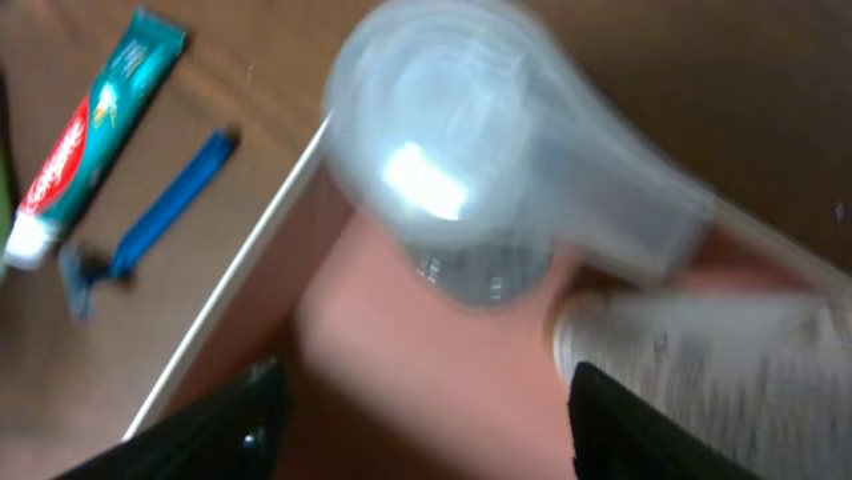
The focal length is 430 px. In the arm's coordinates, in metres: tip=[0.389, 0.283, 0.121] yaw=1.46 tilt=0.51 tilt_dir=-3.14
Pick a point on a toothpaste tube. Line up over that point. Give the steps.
Toothpaste tube: pixel (147, 54)
Spot straight below the gripper: (438, 326)
Offset right in the image ≈ -0.155 m
Offset up in the image ≈ 0.142 m
Image right, in the arm's axes = (cos(yaw), sin(yaw)) = (cos(1.46), sin(1.46)) = (0.111, 0.994)
Image up, in the arm's axes = (-sin(yaw), cos(yaw)) = (-0.994, 0.111)
Move = offset right × image right + offset up × image up = -0.155 × (0.111, 0.994) + 0.142 × (-0.994, 0.111) = (-0.158, -0.138) m
New position = tip + move = (0.389, 0.283) + (-0.158, -0.138) = (0.231, 0.145) m
Length of the move = √((-0.158)² + (-0.138)²) = 0.210 m
Lined up before the move (within 0.02 m)? 0.210 ≥ 0.02, so no
